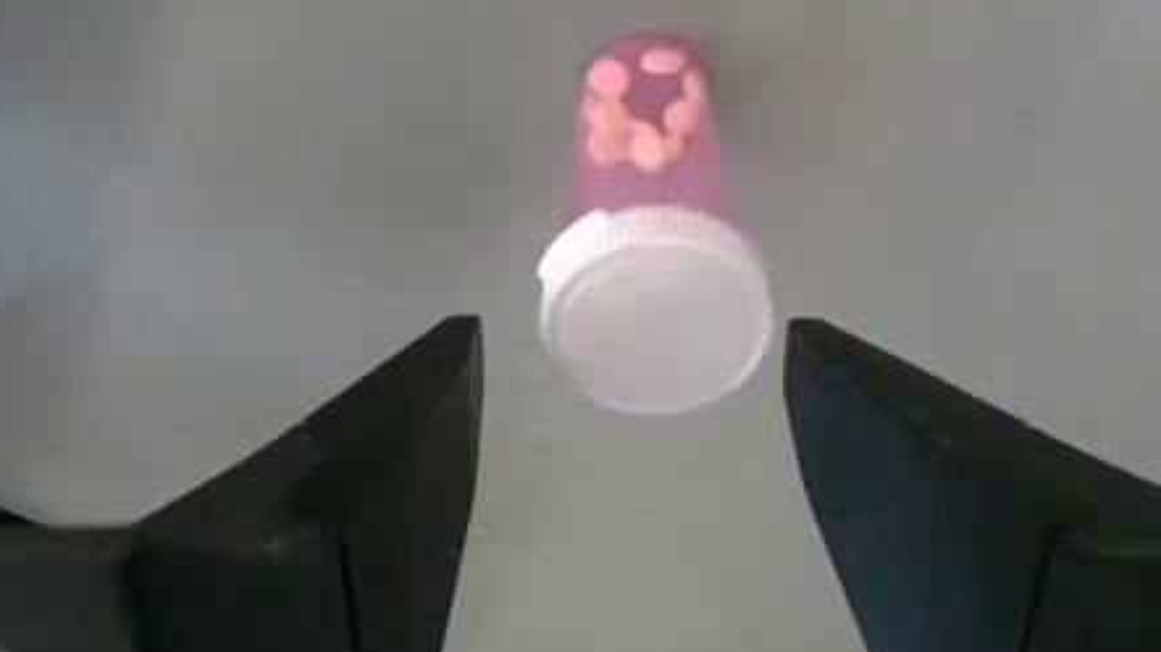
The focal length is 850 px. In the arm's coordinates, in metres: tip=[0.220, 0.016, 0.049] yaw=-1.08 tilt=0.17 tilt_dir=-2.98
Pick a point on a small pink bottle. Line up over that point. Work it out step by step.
Small pink bottle: at (652, 277)
Where the gripper would land: (637, 353)
Error right in the picture: about 0.001 m
Error up in the picture: about 0.017 m
Picture right, in the arm's axes = (cos(yaw), sin(yaw)) = (cos(-1.08), sin(-1.08)) = (0.471, -0.882)
Picture up, in the arm's axes = (-sin(yaw), cos(yaw)) = (0.882, 0.471)
Move = error right * picture right + error up * picture up = 0.001 * (0.471, -0.882) + 0.017 * (0.882, 0.471) = (0.015, 0.007) m
Goal = tip + move = (0.220, 0.016) + (0.015, 0.007) = (0.235, 0.023) m
Distance to move = sqrt(0.015^2 + 0.007^2) = 0.017 m
Lined up before the move (within 0.02 m)? 0.017 < 0.02, so yes
